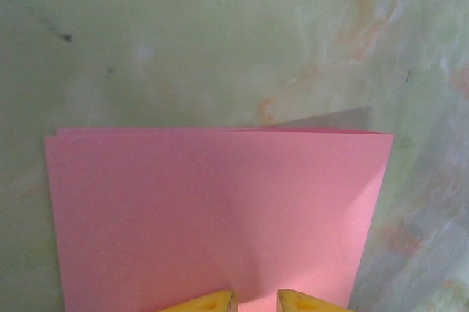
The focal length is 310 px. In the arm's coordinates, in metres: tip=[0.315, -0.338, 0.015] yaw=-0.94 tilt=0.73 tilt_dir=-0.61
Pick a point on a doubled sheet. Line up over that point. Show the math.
Doubled sheet: pixel (212, 204)
Spot straight below the gripper: (255, 284)
Error right in the picture ≈ -0.015 m
Error up in the picture ≈ 0.030 m
Picture right, in the arm's axes = (cos(yaw), sin(yaw)) = (cos(-0.94), sin(-0.94)) = (0.590, -0.808)
Picture up, in the arm's axes = (-sin(yaw), cos(yaw)) = (0.808, 0.590)
Move = error right × picture right + error up × picture up = -0.015 × (0.590, -0.808) + 0.030 × (0.808, 0.590) = (0.015, 0.030) m
Goal = tip + move = (0.315, -0.338) + (0.015, 0.030) = (0.330, -0.308) m
Distance to move = √(0.015² + 0.030²) = 0.034 m
Lined up before the move (within 0.02 m)? 0.034 ≥ 0.02, so no
